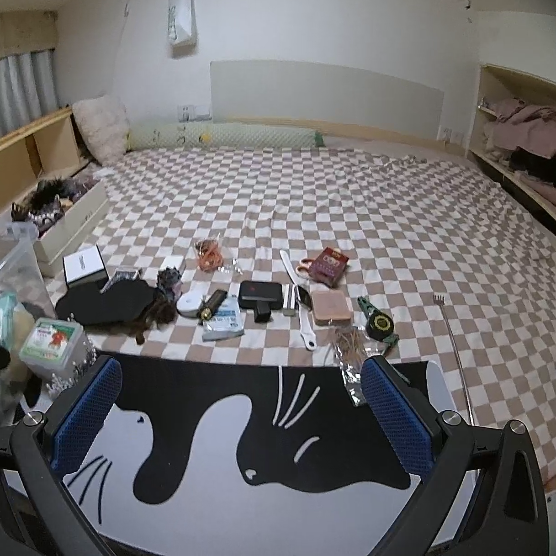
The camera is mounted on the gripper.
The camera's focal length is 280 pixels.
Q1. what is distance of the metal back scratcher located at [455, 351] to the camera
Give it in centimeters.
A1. 35.8 cm.

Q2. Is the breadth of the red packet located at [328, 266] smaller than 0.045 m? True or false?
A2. False.

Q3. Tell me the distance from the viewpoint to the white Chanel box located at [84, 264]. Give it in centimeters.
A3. 51.8 cm.

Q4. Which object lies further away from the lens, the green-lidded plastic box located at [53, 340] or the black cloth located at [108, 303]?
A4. The black cloth.

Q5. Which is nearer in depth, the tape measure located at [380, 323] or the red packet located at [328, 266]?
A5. The tape measure.

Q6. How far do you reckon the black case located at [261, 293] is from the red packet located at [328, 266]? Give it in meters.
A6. 0.143 m.

